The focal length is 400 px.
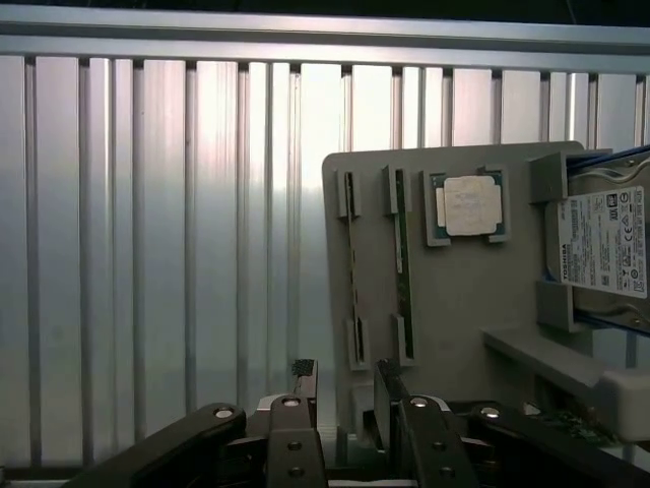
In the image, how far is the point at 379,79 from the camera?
31.2cm

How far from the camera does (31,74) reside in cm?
30.5

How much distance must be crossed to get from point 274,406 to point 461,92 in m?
0.293

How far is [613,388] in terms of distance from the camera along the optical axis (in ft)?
0.589

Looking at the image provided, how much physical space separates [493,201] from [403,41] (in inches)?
5.67

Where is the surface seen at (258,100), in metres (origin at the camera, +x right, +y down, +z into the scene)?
(-0.051, -0.115, 0.309)

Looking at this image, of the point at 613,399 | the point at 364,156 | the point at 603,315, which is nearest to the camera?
the point at 613,399

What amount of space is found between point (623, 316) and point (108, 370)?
35.7 centimetres

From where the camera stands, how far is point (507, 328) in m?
0.309

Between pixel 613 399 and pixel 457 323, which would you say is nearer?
pixel 613 399

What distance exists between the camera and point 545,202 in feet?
0.989

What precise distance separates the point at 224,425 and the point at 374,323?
22.0 cm

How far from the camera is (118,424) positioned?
0.307 metres

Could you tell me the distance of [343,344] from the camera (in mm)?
305

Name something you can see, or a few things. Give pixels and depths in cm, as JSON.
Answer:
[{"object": "hard drive", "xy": [604, 244], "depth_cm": 24.3}]

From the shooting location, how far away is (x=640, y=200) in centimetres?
21.6

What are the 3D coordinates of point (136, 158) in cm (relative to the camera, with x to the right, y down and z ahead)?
(-14.4, -7.0, 30.6)

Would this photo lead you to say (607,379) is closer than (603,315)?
Yes
